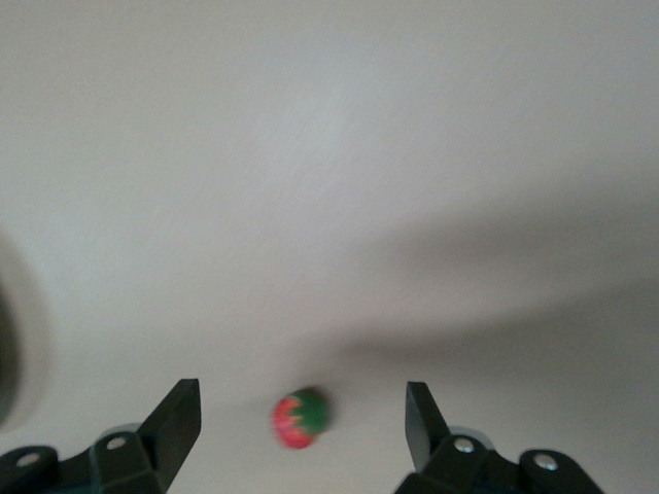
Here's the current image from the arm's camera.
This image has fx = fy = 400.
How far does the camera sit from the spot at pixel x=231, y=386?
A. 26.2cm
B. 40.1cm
A
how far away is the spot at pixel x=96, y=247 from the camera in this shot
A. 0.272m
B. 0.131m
A
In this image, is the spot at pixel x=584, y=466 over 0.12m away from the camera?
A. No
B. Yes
B
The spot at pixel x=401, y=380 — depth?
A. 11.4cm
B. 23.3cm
B
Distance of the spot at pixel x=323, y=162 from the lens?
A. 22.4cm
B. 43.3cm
A
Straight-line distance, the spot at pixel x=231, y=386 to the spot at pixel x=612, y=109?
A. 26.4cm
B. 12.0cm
A
